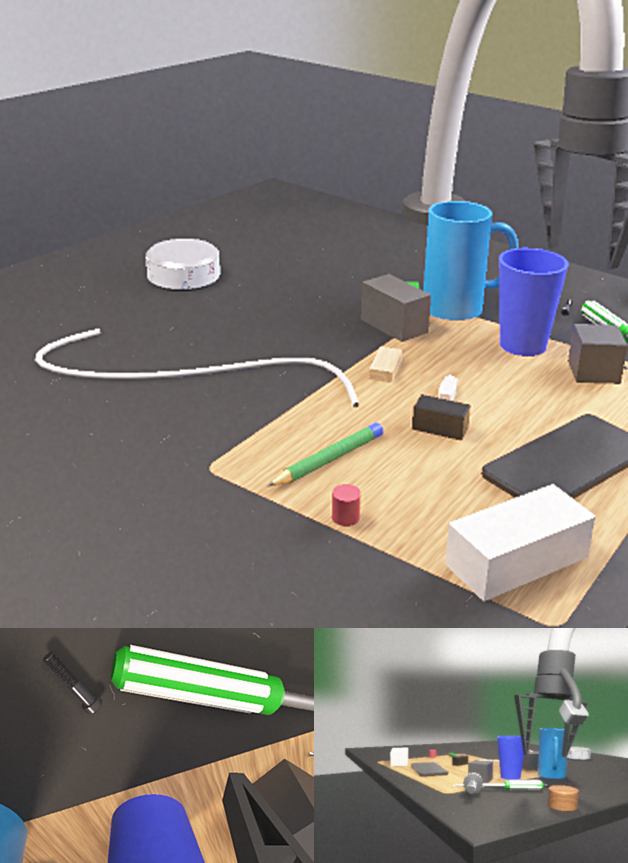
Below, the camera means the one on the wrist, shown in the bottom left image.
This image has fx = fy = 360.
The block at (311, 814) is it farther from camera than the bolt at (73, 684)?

Yep.

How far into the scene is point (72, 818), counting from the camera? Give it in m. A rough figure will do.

0.22 m, roughly.

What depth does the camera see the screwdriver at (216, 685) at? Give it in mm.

It's about 151 mm away.

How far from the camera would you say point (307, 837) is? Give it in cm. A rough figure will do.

Around 19 cm.

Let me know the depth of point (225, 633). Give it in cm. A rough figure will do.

Maybe 16 cm.

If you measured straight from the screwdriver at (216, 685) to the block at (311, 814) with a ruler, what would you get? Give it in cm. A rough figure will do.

It comes to 8 cm.

